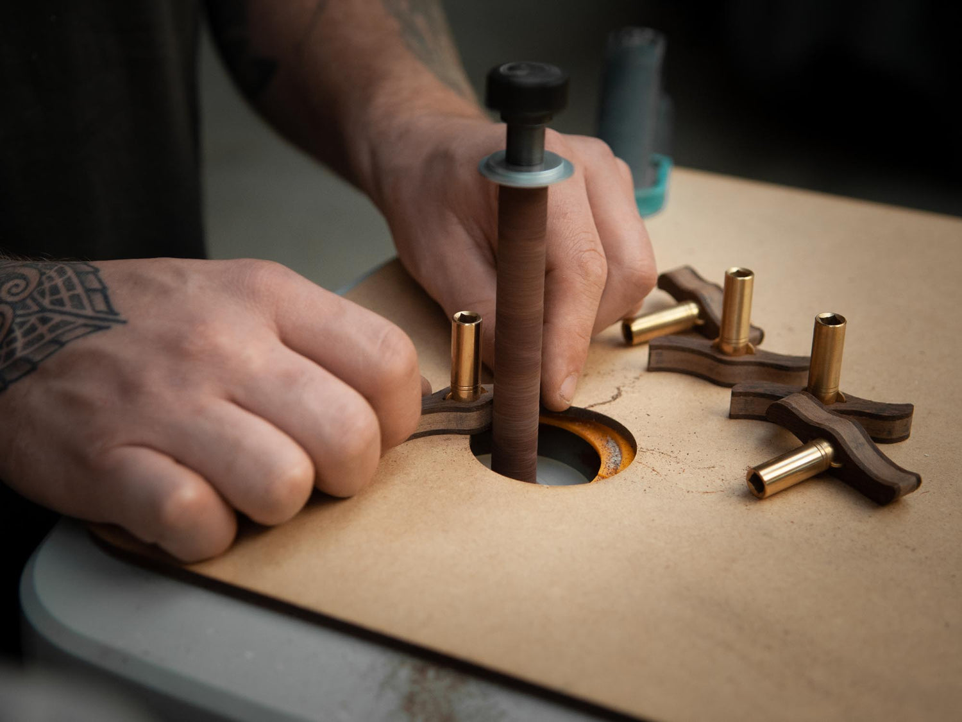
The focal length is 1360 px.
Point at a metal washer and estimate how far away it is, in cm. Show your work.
Position in the image: (523, 175)
Endpoints: (478, 169), (573, 171)
Size in the image = sqrt((573 - 478)^2 + (171 - 169)^2) = 95 px
Real size: about 2.8 cm
Depth = focal length * real size / size in the image = 1360 * 2.8 / 95 = 40.1 cm
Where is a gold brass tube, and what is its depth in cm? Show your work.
Position in the image: (826, 357)
Endpoints: (823, 402), (830, 313)
Size in the image = sqrt((830 - 823)^2 + (402 - 313)^2) = 89 px
Real size: about 3.1 cm
Depth = focal length * real size / size in the image = 1360 * 3.1 / 89 = 47.4 cm
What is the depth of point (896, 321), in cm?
53.9
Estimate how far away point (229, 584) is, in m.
0.400
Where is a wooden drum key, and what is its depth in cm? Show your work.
Position in the image: (826, 390)
Endpoints: (738, 384), (913, 409)
Size in the image = sqrt((913 - 738)^2 + (409 - 384)^2) = 177 px
Real size: about 6.1 cm
Depth = focal length * real size / size in the image = 1360 * 6.1 / 177 = 46.9 cm
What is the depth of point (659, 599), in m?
0.396
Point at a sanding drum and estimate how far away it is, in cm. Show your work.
Position in the image: (523, 255)
Endpoints: (514, 477), (525, 61)
Size in the image = sqrt((525 - 514)^2 + (477 - 61)^2) = 416 px
Real size: about 12.9 cm
Depth = focal length * real size / size in the image = 1360 * 12.9 / 416 = 42.2 cm
